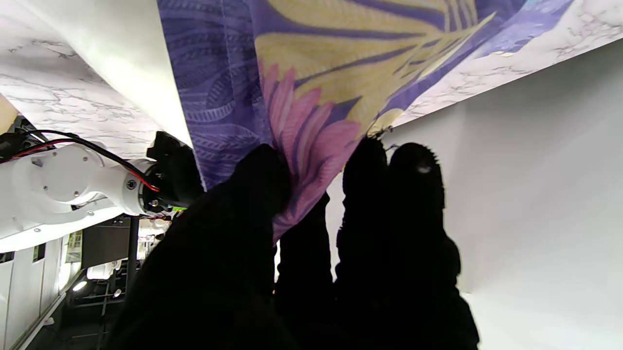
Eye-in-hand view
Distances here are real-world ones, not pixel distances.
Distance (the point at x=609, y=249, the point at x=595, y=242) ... 1.6 centimeters
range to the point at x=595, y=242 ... 35.4 centimeters
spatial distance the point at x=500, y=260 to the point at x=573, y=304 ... 10.2 centimeters
